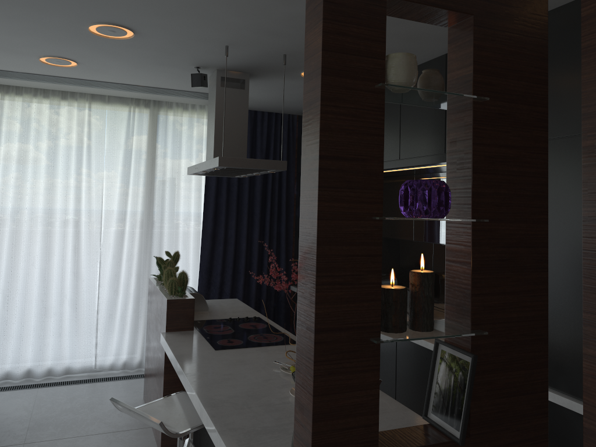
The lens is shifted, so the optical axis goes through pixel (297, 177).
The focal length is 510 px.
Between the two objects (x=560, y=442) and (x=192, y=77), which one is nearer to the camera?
(x=560, y=442)

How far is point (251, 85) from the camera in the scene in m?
4.21

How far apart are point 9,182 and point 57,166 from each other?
41cm

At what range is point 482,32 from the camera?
4.62ft

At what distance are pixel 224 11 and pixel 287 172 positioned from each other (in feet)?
9.67

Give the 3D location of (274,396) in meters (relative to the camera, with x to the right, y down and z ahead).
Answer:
(-0.10, 0.93, 2.19)

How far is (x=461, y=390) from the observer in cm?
133

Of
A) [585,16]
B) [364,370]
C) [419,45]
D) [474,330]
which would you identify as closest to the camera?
[364,370]

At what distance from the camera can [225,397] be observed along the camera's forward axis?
2.15m

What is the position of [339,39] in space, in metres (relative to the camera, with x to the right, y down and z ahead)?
(0.10, -0.33, 1.24)

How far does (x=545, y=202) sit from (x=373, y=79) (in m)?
0.64

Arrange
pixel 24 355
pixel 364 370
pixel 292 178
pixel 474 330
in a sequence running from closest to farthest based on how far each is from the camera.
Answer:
pixel 364 370 → pixel 474 330 → pixel 24 355 → pixel 292 178

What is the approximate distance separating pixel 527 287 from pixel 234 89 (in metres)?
2.76

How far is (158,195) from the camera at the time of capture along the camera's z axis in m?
4.98

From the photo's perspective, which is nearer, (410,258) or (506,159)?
(506,159)

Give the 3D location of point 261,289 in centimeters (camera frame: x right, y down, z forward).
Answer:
(-37, 115, 527)

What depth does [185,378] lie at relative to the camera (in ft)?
7.92

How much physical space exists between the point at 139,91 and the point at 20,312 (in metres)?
2.19

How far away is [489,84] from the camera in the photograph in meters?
1.41

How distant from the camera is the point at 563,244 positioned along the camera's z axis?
2.34 m

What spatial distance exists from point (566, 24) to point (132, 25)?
2232 mm

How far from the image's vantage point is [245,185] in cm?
521

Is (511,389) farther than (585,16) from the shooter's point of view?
No
